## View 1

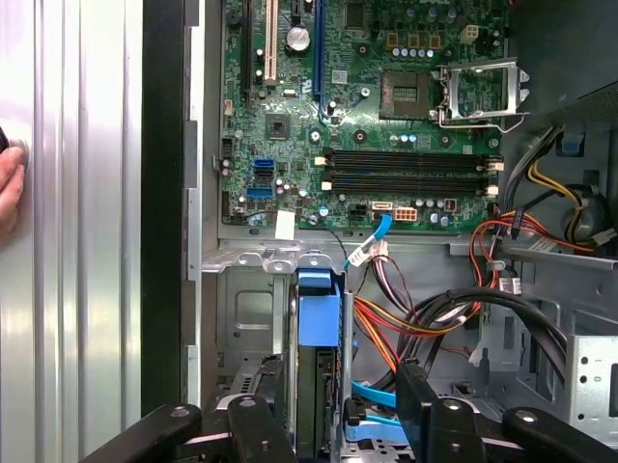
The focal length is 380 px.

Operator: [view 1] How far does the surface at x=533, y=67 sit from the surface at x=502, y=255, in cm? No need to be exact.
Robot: 16
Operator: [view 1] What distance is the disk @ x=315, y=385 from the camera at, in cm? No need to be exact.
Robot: 21
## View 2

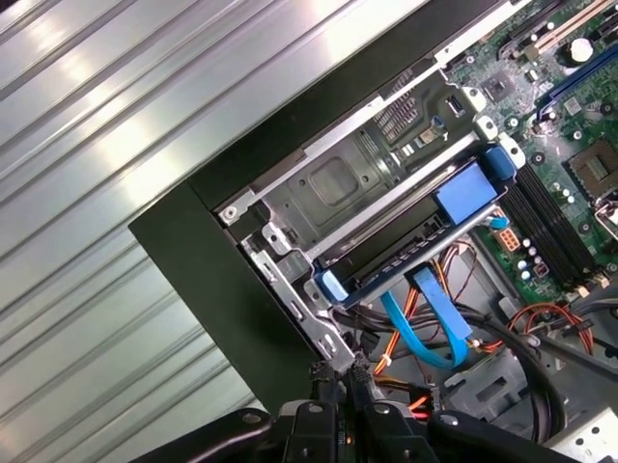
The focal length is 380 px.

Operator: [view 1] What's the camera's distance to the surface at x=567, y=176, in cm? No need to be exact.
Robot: 35
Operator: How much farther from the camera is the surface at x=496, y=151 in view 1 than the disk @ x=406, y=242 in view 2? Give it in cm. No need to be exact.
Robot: 14
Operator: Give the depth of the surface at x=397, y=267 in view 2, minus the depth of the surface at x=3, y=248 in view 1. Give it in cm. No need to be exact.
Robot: -14
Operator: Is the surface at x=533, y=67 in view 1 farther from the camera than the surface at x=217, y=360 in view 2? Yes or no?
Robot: No.
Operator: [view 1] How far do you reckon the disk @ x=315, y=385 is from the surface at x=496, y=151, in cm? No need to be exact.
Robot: 26
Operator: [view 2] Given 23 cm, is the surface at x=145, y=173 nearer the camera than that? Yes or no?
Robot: No.
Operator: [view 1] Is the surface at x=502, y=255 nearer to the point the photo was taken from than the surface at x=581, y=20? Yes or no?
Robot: No.
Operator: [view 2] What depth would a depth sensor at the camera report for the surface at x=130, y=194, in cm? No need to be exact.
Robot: 35
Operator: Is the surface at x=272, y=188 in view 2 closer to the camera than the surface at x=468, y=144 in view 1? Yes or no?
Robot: Yes.
